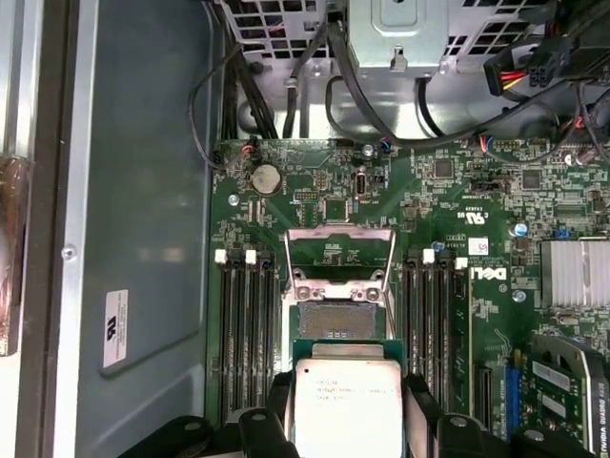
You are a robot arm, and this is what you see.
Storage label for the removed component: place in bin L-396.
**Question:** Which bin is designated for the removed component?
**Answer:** The removed component is designated for bin L-396.

**Question:** Determine the distance from the cpu cover at [340, 231] to the spot at pixel [422, 153]. [millimeters]
**Answer:** 98 mm

**Question:** Give the range difference of the spot at pixel [330, 20] relative to the spot at pixel [416, 401]. [millimeters]
**Answer:** 82 mm

**Question:** From this vantage point, how far off is the cpu cover at [340, 231] in millimeters?
**Answer:** 209 mm

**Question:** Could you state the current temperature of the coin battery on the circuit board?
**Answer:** The temperature of the coin battery cannot be determined from a photograph.

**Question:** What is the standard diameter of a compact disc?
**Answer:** 120 millimetres

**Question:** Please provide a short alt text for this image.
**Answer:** Robotic gripper working above a green computer motherboard

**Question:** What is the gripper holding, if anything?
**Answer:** A computer processor (CPU)

**Question:** Let me know the depth of the spot at pixel [410, 428]. [millimeters]
**Answer:** 135 mm

